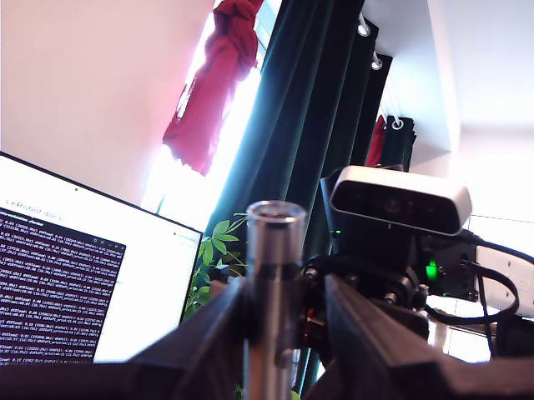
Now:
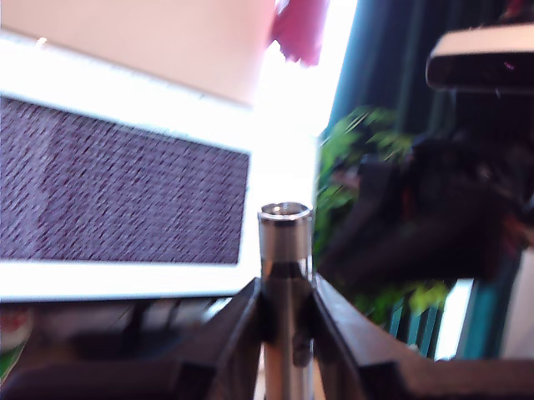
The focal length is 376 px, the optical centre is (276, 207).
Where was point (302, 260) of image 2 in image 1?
moved
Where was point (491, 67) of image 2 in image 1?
moved
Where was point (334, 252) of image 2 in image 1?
moved
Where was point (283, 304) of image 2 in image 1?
moved
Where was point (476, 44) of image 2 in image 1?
moved
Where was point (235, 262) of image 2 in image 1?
hidden
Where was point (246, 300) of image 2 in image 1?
on the gripper
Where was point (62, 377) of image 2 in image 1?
on the gripper
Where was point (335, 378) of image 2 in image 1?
on the gripper
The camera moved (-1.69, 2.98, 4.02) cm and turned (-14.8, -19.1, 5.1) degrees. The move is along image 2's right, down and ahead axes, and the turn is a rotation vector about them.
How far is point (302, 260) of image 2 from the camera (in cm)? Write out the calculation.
In image 1: it moved, so can't triangulate
Depth by eye ≈ 11.8 cm
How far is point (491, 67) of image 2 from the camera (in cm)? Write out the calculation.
In image 1: it moved, so can't triangulate
Depth by eye ≈ 22.1 cm
